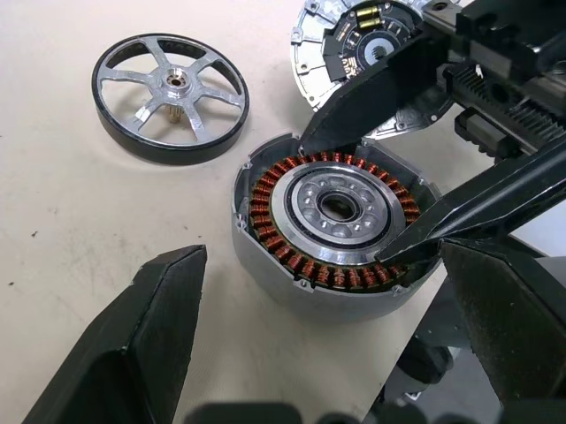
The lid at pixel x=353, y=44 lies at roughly 17 cm from the camera.
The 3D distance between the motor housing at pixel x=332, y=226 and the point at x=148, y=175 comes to 9 cm.
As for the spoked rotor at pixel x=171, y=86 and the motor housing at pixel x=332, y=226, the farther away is the spoked rotor.
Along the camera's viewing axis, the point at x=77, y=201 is 15 cm out.
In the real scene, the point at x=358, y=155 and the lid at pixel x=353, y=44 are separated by 6 cm, point to point.
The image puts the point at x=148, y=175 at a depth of 17 cm.
